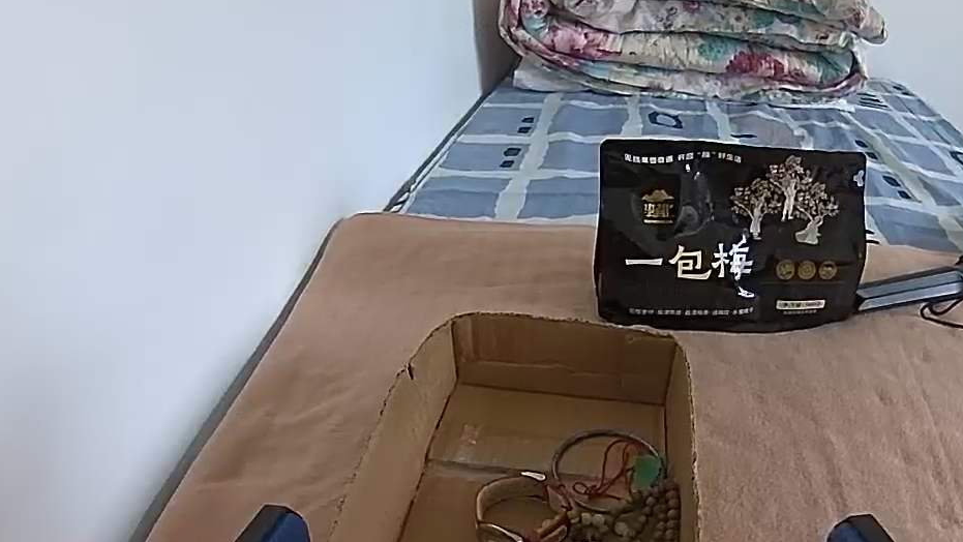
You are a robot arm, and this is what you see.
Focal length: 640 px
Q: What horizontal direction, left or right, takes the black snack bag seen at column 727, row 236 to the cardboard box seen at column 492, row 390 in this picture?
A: left
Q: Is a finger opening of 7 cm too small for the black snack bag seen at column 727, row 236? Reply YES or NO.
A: YES
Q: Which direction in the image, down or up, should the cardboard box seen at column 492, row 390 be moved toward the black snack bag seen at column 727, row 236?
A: up
